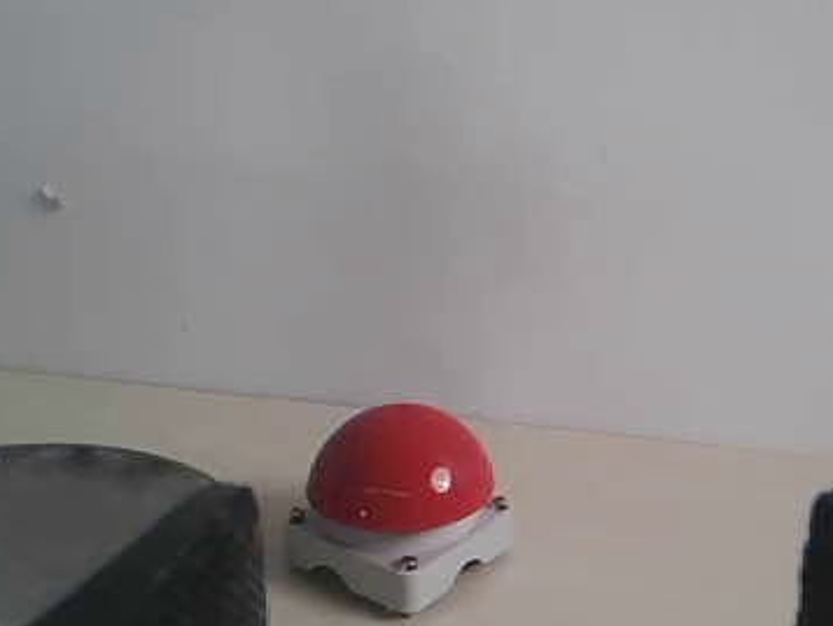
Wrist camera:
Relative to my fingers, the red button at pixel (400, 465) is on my left.
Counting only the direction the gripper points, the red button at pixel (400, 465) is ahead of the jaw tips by 0.359 m.
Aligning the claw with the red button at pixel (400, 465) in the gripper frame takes 0.056 m to the left and 0.203 m down.
